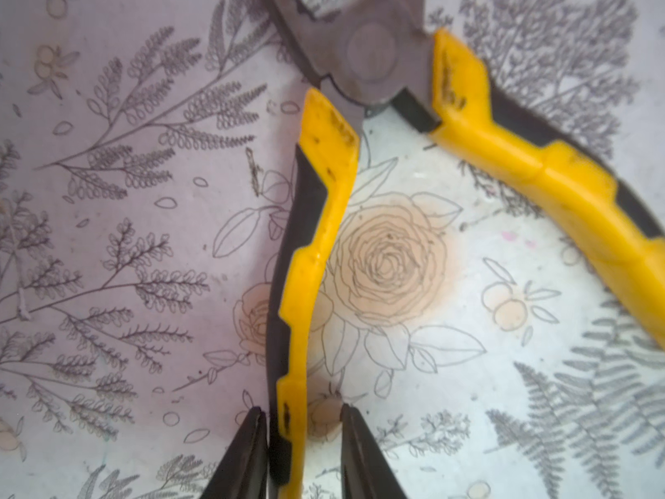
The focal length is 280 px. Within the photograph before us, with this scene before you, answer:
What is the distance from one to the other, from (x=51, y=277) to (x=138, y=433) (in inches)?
2.31

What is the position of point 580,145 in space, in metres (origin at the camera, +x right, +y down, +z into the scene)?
(0.064, -0.025, 0.078)

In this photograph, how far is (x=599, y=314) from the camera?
0.090 metres

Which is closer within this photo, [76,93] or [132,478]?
[76,93]

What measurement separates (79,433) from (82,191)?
3.25 inches

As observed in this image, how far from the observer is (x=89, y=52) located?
72mm

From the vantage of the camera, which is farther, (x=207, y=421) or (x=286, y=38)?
(x=207, y=421)

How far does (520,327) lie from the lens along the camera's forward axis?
90mm

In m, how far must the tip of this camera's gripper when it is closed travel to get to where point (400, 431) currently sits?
0.031

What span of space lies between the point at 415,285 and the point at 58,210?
4.37 inches

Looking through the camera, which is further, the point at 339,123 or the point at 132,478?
the point at 132,478

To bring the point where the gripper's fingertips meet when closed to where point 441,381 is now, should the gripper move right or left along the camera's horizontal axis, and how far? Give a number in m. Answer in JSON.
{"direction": "right", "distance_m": 0.042}

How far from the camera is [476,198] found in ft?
0.271

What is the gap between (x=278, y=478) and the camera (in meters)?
0.087

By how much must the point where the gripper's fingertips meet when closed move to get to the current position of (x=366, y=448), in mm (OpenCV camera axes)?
(16, -5, -21)

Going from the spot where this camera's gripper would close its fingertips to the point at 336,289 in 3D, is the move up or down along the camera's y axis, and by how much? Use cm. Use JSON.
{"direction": "up", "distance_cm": 4.2}

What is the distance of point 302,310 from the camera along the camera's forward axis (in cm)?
7.5

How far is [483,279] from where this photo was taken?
0.286ft

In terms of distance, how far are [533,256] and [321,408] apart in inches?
3.12

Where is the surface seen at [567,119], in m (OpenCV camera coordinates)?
(0.062, -0.032, 0.080)

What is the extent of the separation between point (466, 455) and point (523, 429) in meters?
0.021

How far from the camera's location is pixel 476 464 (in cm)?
10.0

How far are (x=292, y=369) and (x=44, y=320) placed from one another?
8.5cm

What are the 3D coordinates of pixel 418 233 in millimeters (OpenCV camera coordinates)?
(25, -4, 84)

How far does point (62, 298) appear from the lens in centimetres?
8.4
